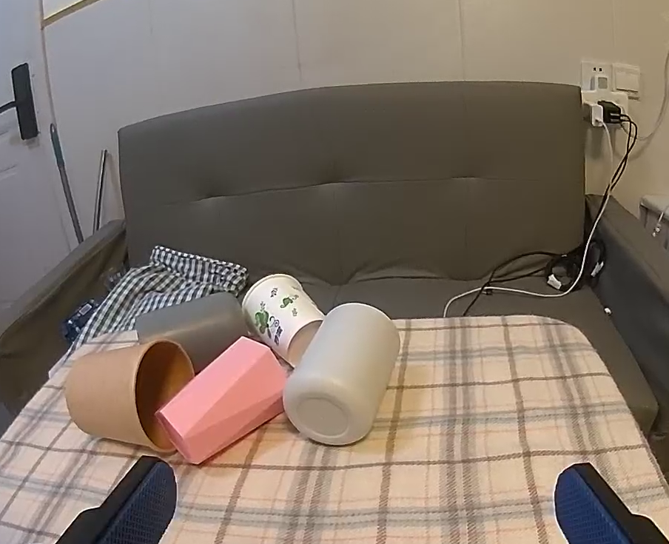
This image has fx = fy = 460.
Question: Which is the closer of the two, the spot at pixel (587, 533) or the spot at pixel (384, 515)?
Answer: The closer one is the spot at pixel (587, 533).

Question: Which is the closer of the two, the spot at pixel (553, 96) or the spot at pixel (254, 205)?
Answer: The closer one is the spot at pixel (553, 96).

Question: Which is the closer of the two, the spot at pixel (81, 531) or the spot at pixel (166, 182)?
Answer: The closer one is the spot at pixel (81, 531).

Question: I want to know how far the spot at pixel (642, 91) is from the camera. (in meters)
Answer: I'd estimate 0.916 m.

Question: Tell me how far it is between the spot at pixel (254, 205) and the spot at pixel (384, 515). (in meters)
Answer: About 0.895 m, straight-line.

